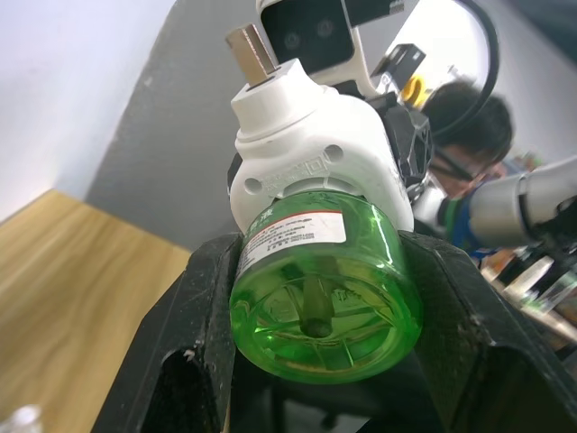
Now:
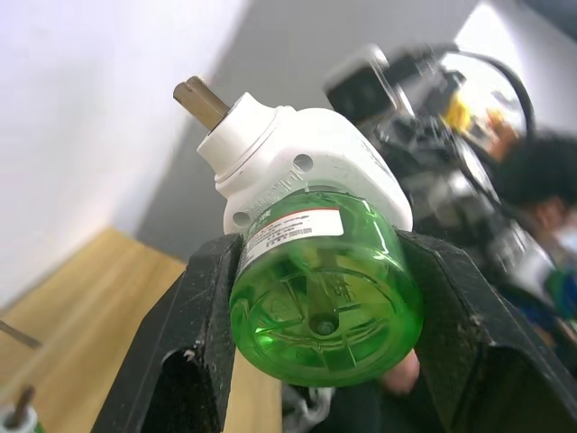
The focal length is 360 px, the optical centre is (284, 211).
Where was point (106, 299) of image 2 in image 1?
[50, 258]
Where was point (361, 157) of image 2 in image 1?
moved
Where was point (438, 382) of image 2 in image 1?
on the gripper
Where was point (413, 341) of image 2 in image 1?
on the gripper
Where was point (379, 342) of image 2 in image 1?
on the gripper
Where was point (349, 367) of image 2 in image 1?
on the gripper
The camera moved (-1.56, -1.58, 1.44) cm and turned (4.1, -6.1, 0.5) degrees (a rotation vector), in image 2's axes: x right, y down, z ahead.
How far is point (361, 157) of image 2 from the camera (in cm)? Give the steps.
In image 1: it moved, so can't triangulate
Depth ≈ 10.3 cm
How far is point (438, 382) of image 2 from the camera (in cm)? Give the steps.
In image 1: it moves with the camera, so can't triangulate
Depth ≈ 6.9 cm
